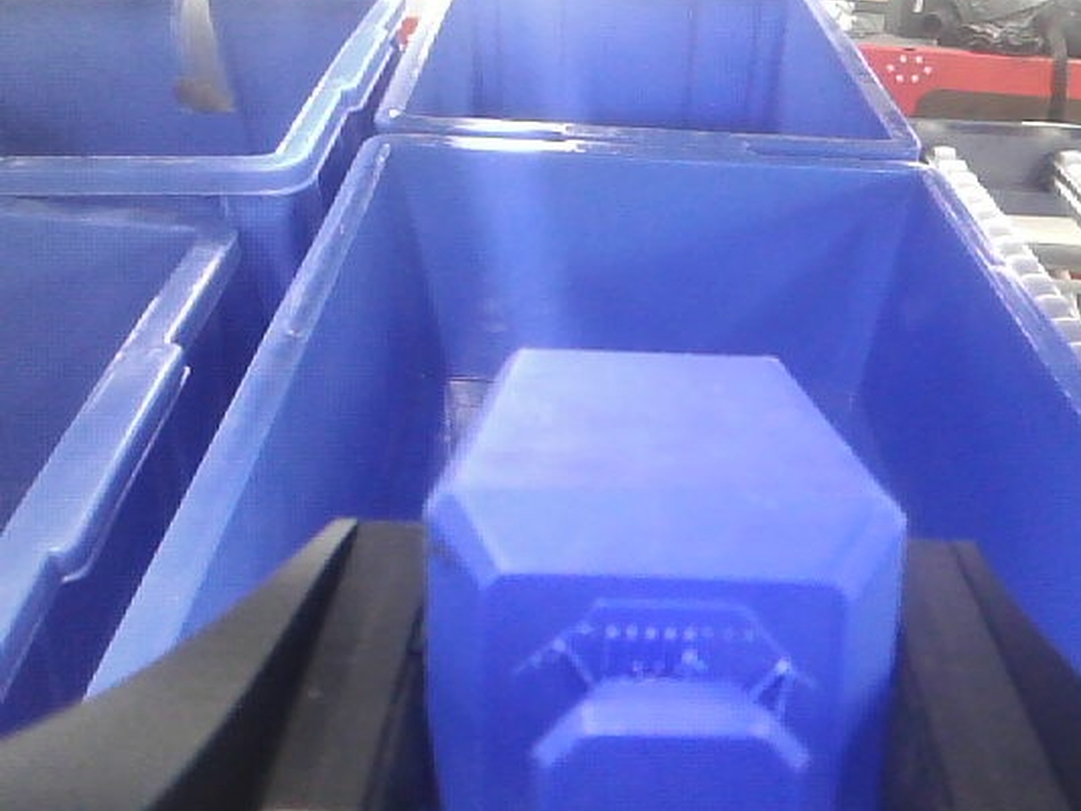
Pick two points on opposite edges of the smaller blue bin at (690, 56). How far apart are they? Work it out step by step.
Physical span ≈ 32.9 cm
Edges: (414, 41), (866, 67)
Span in the image = sqrt((866 - 414)^2 + (67 - 41)^2) = 453 px
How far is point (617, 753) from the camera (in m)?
0.078
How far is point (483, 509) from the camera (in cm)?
8.1
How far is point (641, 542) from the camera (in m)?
0.079
